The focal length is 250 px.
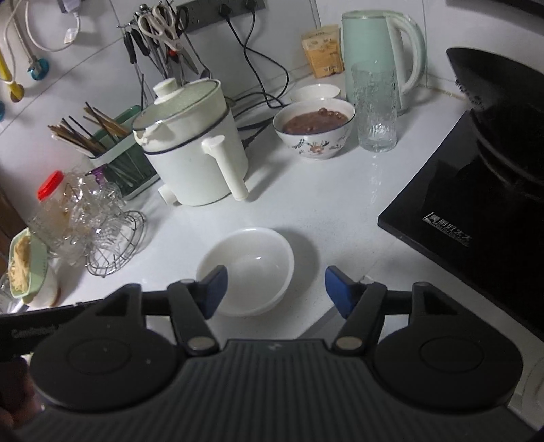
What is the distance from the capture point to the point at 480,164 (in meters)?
0.33

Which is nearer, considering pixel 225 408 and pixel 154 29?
pixel 225 408

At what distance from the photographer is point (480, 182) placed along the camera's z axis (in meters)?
0.31

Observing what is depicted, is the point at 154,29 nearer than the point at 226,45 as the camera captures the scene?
Yes

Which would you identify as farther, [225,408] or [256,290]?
[256,290]

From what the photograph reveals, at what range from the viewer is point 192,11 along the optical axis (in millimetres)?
478

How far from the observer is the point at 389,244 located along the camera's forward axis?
0.30m

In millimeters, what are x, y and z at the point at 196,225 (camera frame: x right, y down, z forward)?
(-136, 29, 417)

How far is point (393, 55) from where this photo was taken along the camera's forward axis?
0.41m

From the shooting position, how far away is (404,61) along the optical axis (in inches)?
16.51

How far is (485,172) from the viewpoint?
31.5 centimetres

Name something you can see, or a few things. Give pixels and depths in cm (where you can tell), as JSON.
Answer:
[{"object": "white speckled countertop", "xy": [323, 200], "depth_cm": 38.5}, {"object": "plain white empty ceramic bowl", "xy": [245, 268], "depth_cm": 33.0}, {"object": "glass lid", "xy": [185, 102]}]

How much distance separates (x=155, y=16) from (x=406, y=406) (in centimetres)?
60.3

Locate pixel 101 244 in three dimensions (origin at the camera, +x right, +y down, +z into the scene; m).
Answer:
(-0.296, 0.061, 0.349)

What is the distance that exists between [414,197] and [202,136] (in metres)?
0.33

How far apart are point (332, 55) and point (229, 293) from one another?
809 millimetres

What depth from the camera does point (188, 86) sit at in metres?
0.38

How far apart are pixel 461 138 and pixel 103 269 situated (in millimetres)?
756
